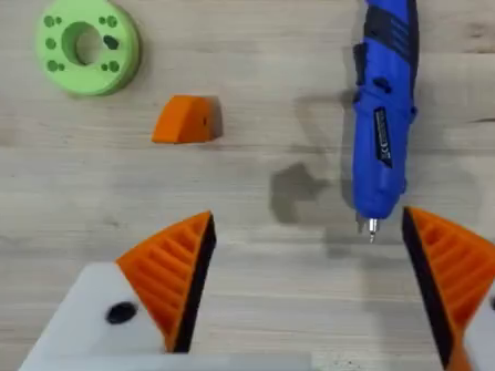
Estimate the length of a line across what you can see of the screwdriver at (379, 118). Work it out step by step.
Physical span ~ 5.0 cm
Edge pixels: (354, 118), (413, 119)
Span in the image = sqrt((413 - 354)**2 + (119 - 118)**2) = 59 px
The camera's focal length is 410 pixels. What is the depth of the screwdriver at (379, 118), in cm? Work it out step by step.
Distance = focal length * physical span / span in the image = 410 * 5.0 / 59 = 34.7 cm
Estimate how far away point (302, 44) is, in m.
0.369
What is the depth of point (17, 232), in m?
0.414
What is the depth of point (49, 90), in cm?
38.8
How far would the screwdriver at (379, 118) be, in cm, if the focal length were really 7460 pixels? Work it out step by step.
Distance = focal length * physical span / span in the image = 7460 * 5.0 / 59 = 632.2 cm
